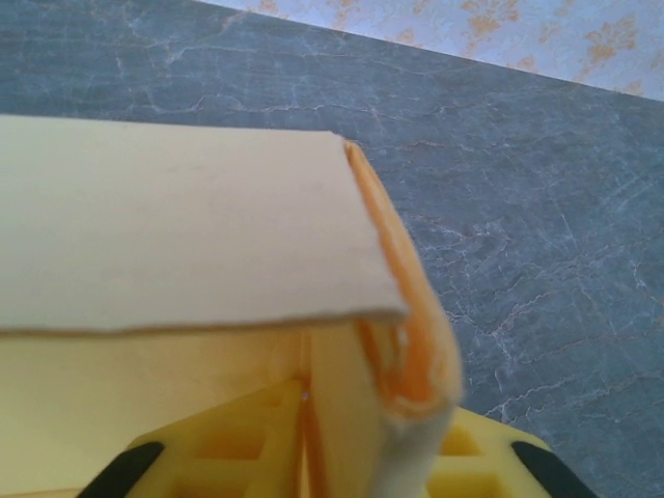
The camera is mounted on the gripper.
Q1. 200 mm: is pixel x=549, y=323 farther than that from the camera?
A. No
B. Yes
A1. B

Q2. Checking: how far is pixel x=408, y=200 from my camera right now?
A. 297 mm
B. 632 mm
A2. A

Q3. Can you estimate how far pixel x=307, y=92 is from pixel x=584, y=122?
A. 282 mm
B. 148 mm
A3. A

